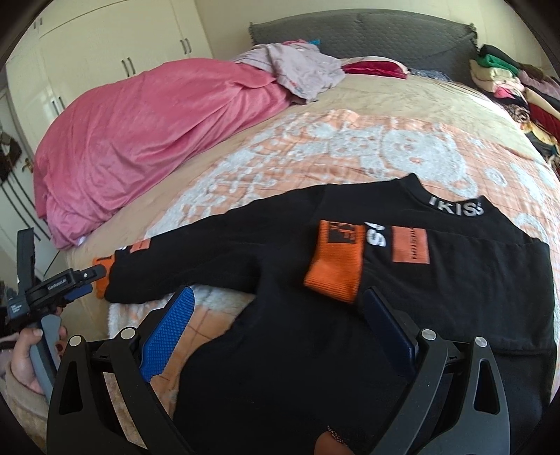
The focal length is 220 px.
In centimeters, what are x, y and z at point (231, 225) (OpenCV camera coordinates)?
(-6.3, -0.5, 28.2)

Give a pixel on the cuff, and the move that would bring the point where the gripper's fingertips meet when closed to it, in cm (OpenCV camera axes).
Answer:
(334, 265), offset (5.2, -0.2, 6.9)

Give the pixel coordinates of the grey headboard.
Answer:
(368, 31)

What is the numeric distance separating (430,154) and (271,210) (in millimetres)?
330

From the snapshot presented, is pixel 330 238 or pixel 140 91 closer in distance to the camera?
pixel 330 238

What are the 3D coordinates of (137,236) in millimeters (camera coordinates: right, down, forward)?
(-265, 12, 344)

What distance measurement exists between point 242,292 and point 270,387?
0.348 ft

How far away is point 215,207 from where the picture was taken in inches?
13.22

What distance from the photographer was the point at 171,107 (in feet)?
1.383

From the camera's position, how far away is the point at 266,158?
0.409 meters

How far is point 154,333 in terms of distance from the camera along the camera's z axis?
0.229 feet

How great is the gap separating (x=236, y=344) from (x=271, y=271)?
2.98 inches

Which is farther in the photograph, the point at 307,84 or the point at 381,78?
the point at 381,78

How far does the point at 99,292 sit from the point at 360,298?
0.366 m

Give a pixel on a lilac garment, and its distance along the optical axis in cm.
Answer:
(298, 70), 68.7 cm

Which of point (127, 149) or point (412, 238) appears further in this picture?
point (127, 149)

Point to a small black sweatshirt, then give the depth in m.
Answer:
(402, 298), 0.165 m

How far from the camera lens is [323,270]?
0.633 ft

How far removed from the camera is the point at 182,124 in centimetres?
44.6

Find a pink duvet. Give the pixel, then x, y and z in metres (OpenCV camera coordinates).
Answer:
[147, 139], at (-0.309, -0.213, 0.408)

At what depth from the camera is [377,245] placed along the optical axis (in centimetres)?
20.5

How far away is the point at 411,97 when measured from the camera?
611 millimetres
